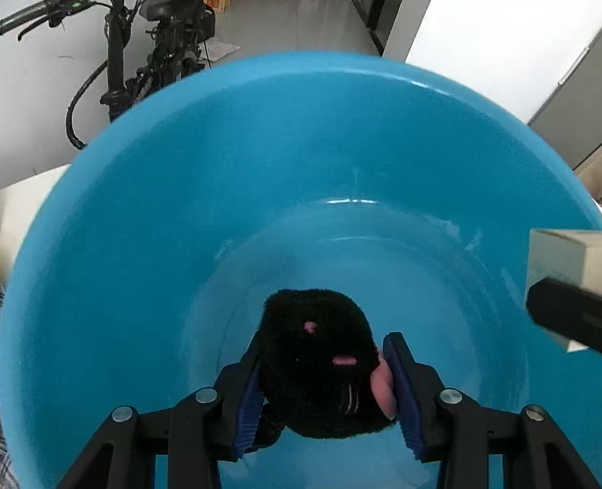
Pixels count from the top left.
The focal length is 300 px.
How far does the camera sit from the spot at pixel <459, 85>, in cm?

14.9

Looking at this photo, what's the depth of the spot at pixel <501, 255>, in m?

0.179

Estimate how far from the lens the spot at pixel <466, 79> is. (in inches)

46.1

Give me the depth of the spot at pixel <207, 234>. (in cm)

16.8

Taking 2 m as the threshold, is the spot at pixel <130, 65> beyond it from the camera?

No.

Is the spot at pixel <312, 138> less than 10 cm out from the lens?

No.

